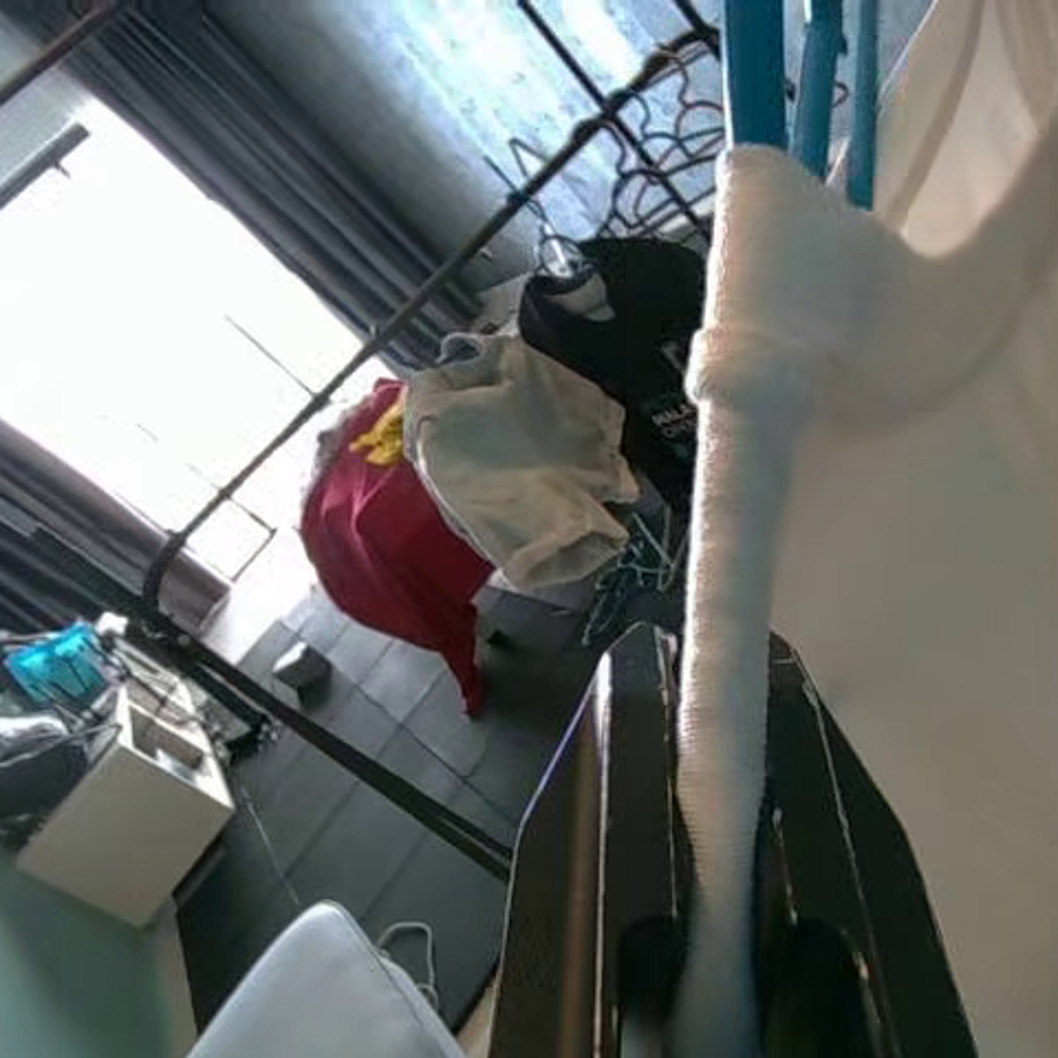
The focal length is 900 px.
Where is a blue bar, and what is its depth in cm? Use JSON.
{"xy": [754, 115], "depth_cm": 8.7}
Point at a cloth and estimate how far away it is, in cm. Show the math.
Position in the image: (516, 439)
Opposite edges: (438, 369), (619, 549)
Size in the image = √((619 − 438)² + (549 − 369)²) = 255 px
Real size ≈ 29.9 cm
Depth = focal length × real size / size in the image = 900 × 29.9 / 255 = 105.5 cm
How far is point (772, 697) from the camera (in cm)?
8.0
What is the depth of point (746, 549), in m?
0.078
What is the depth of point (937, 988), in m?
0.064
